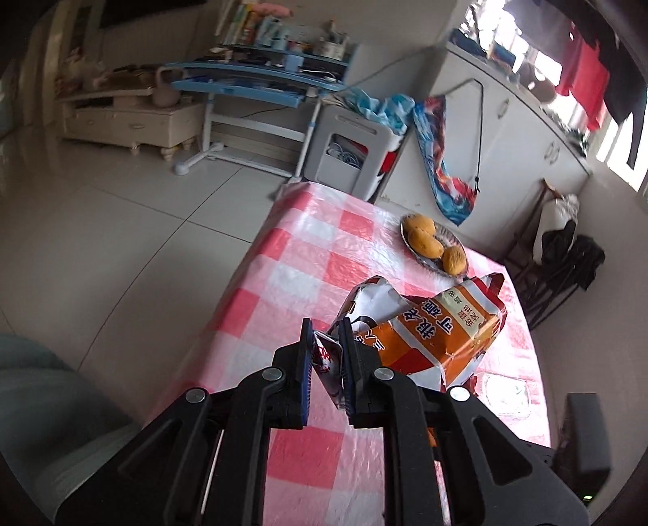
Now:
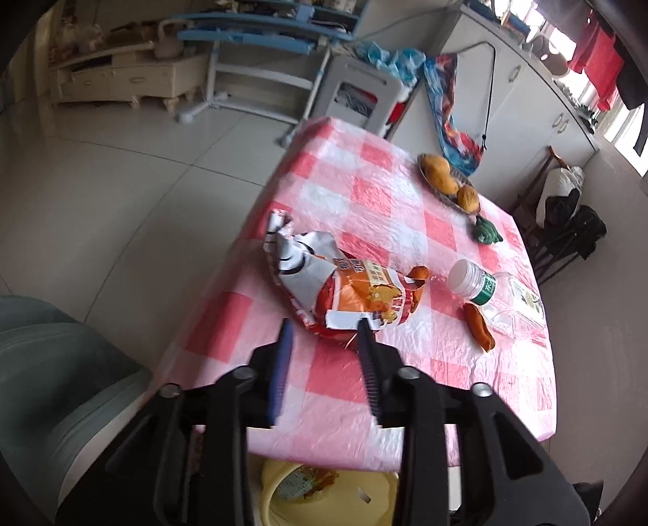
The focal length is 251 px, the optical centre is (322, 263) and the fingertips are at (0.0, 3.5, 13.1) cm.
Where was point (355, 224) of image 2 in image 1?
[325, 308]
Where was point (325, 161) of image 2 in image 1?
[300, 237]
